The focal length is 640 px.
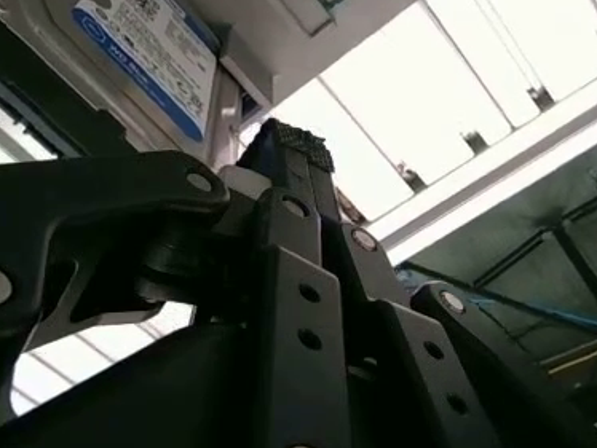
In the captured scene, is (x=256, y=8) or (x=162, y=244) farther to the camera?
(x=256, y=8)

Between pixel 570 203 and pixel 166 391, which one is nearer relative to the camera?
pixel 166 391

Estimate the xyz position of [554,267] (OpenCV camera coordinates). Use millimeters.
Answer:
(572, 95, 1474)

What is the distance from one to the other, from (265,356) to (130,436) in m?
0.019

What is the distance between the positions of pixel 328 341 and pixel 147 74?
0.147m

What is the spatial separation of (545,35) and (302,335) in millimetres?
289

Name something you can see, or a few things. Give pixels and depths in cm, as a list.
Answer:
- disk (123, 42): 20.5 cm

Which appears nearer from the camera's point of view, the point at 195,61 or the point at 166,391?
the point at 166,391

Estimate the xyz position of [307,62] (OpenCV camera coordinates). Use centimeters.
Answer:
(0.4, -8.1, 31.6)

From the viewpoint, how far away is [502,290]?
1505 millimetres

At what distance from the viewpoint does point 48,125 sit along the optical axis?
0.169m

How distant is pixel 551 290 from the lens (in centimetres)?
151.4

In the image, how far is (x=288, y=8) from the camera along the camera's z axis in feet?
0.957

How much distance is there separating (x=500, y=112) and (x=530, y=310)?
0.992 m

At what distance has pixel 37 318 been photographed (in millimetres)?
72

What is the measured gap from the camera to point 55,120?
0.554ft

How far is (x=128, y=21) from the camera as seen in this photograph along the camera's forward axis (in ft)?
0.715

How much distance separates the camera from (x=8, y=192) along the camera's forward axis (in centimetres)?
8.4
